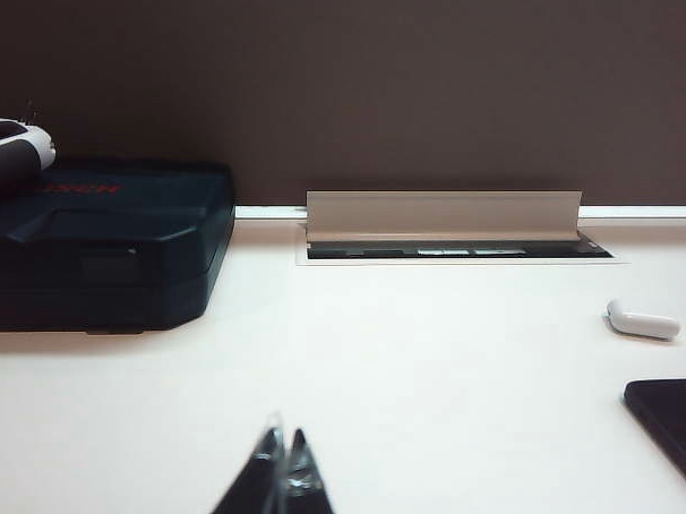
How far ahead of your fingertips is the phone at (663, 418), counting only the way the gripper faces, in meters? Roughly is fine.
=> The phone at (663, 418) is 0.19m ahead.
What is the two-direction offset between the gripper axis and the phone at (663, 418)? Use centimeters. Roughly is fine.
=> It's 23cm right and 20cm down.
